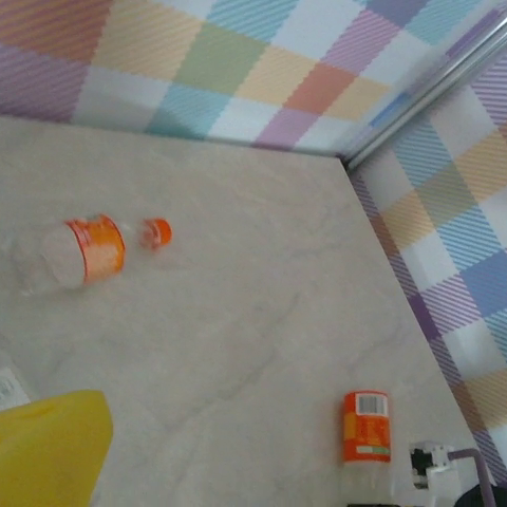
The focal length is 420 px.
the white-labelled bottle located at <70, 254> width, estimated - 5 cm
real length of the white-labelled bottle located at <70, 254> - 15 cm
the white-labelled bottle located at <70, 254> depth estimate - 34 cm
